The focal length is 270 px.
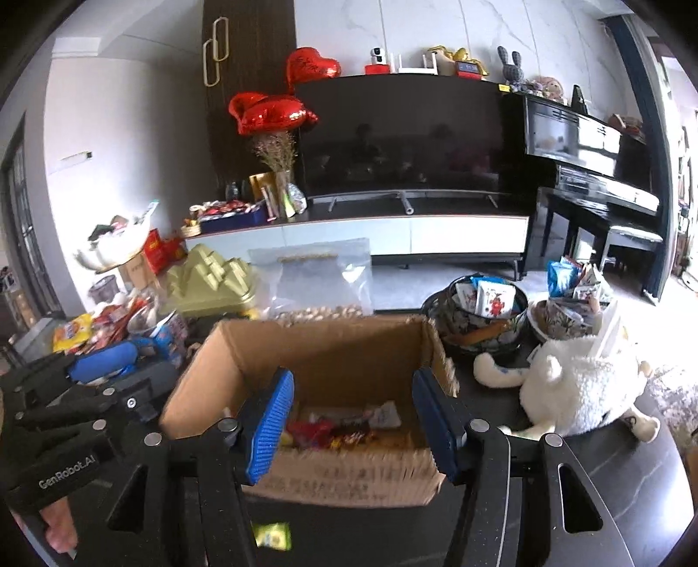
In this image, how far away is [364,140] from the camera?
50.74 inches

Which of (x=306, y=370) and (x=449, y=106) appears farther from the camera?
(x=449, y=106)

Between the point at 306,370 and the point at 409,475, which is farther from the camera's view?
the point at 306,370

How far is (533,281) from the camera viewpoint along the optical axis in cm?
132.2

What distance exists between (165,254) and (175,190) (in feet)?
2.695

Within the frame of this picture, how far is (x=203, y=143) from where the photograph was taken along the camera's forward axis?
2.639m

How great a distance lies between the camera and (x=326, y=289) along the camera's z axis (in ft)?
1.433

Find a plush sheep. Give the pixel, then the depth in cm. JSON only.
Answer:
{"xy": [575, 387], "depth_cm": 21.7}

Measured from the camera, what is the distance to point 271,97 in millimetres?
1021

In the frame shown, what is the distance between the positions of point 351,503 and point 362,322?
192 millimetres

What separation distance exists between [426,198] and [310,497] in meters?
1.554

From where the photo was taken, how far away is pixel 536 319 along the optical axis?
433mm

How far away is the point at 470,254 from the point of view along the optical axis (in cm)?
131.4

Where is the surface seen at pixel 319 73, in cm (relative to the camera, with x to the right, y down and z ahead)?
(-18.1, -121.8, 105.8)

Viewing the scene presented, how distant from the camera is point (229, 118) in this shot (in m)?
1.272

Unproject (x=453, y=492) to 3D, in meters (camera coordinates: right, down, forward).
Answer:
(0.111, 0.212, 0.226)

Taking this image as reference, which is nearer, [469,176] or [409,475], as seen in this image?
[409,475]

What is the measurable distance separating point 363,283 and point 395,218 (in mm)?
895
